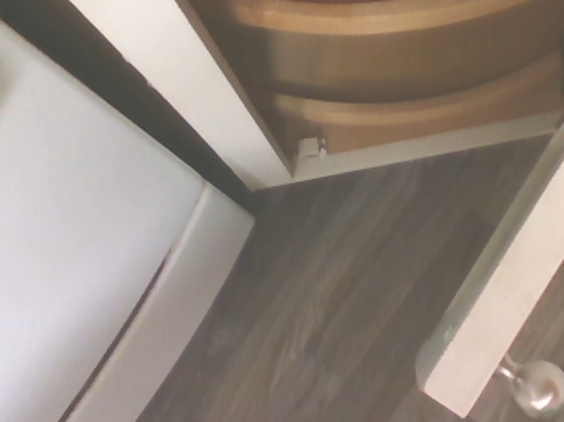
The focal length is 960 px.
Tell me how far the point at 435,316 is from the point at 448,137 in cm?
21.3

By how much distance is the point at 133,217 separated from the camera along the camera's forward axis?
776mm

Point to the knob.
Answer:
(536, 386)

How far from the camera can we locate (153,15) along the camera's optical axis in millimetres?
568

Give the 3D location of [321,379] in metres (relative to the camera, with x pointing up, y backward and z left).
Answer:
(-0.200, -1.156, -0.047)

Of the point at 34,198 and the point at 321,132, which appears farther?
the point at 321,132

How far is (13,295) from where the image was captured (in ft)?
2.206

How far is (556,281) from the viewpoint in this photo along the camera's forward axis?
113.4 cm

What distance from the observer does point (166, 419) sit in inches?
46.15

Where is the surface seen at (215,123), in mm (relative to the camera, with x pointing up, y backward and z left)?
(74, -816, 56)

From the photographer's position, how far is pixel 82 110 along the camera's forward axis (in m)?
0.630

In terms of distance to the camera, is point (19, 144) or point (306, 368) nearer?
point (19, 144)

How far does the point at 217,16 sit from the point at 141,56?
15.7 cm

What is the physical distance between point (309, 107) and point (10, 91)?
54.7 centimetres

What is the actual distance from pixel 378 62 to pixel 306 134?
0.118 metres

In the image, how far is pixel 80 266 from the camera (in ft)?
2.418

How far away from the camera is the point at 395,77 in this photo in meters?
1.066

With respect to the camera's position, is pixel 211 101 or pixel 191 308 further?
pixel 191 308
